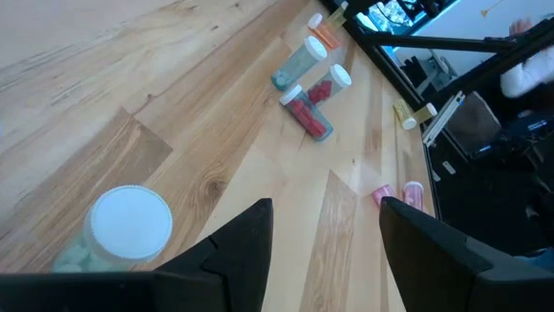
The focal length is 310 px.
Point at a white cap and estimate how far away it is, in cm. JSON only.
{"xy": [315, 48], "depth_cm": 30.5}
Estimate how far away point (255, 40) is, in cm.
35.7
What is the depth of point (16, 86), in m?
0.155
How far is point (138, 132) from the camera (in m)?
0.192
